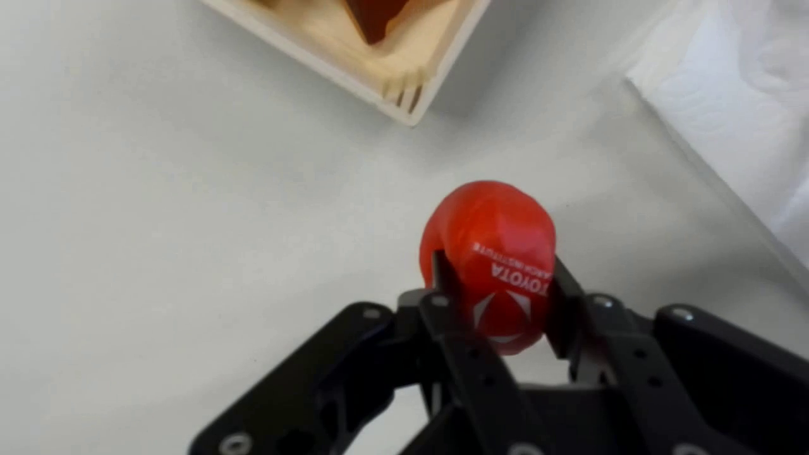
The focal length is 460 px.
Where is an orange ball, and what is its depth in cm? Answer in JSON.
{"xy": [496, 244], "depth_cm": 14.1}
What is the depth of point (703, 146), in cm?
23.8
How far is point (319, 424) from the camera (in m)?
0.085
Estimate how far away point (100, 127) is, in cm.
24.3
